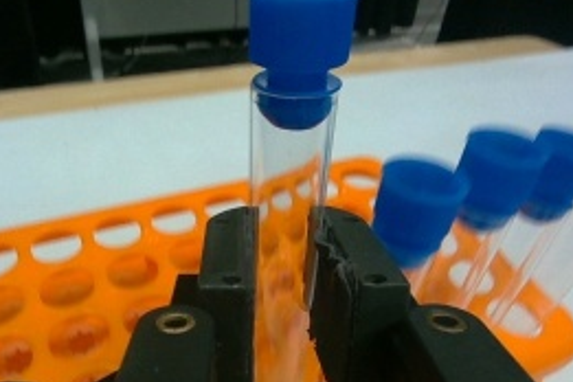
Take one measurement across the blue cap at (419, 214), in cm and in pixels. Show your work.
Actual size: about 1.5 cm
Opposite edges: (378, 194), (448, 229)
Size in pixels = sqrt((448 - 378)^2 + (229 - 194)^2) = 78 px
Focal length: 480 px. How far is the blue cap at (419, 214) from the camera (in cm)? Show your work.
Depth = focal length * actual size / size in pixels = 480 * 1.5 / 78 = 9.2 cm
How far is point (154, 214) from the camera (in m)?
0.192
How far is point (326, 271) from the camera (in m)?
0.082
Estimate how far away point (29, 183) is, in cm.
28.6
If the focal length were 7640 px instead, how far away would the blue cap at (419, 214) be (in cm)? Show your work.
Depth = focal length * actual size / size in pixels = 7640 * 1.5 / 78 = 146.9 cm
